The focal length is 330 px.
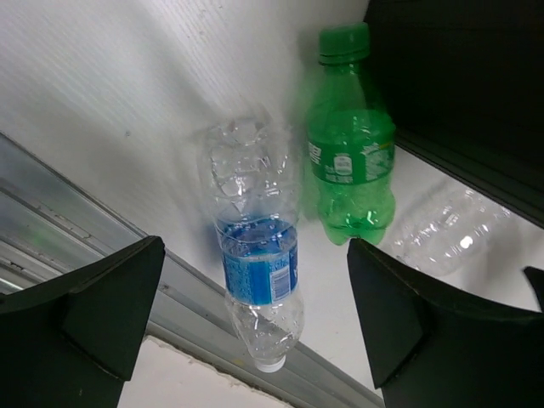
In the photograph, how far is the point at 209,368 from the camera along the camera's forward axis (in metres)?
0.33

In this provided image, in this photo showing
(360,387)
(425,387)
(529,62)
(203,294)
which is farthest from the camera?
(360,387)

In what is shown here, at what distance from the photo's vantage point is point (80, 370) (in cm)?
8.7

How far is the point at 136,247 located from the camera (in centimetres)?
12.8

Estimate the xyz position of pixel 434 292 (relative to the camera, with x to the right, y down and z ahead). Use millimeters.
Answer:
(43, 22, 84)

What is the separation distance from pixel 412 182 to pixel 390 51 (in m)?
0.15

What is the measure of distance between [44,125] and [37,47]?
0.04 meters

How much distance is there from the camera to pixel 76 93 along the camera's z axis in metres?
0.18

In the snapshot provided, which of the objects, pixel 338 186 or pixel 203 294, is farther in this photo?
pixel 203 294

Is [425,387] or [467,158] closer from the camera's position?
[425,387]

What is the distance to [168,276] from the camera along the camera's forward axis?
269 millimetres

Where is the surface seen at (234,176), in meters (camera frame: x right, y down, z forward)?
(-0.023, -0.023, 0.249)

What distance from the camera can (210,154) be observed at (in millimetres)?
233

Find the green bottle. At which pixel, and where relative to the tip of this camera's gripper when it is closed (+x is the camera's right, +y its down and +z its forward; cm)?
(348, 161), offset (5.9, -4.6, 6.6)

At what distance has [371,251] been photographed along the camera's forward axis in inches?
4.83

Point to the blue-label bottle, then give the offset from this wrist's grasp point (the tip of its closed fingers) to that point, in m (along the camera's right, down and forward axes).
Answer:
[254, 281], offset (-0.002, 0.034, 0.080)

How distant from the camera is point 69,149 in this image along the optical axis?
7.74 inches

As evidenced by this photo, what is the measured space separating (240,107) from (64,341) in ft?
0.59

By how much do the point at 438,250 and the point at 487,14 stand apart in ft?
1.02
